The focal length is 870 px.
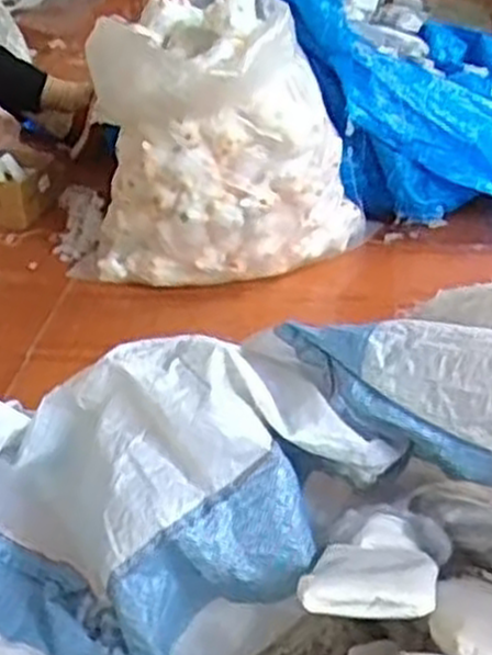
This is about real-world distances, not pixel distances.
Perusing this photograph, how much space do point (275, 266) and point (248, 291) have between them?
6.4cm

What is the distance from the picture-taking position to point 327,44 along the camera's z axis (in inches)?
58.76

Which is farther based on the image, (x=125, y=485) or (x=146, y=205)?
(x=146, y=205)

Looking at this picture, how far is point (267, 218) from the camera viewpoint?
1.412 m

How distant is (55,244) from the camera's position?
167.6 centimetres

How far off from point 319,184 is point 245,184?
13.3 cm

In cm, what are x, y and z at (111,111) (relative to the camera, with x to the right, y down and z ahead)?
(-21.4, -34.5, 135.8)

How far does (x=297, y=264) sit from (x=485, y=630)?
86.6cm

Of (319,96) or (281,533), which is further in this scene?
(319,96)

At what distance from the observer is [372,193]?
5.286 feet

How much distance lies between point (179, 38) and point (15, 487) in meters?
0.839

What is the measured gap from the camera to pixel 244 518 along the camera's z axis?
83.0 cm

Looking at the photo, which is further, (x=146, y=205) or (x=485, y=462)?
(x=146, y=205)

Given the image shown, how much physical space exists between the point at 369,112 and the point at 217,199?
350 millimetres

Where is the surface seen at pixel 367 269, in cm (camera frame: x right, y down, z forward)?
(22.3, -10.8, 161.5)

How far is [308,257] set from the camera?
59.35 inches

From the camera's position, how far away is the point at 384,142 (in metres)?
1.554

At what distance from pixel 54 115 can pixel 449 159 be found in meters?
0.917

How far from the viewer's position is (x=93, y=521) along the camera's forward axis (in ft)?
3.014

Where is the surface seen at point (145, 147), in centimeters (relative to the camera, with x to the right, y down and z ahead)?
(-16.0, -28.7, 136.5)

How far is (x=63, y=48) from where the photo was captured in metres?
2.636
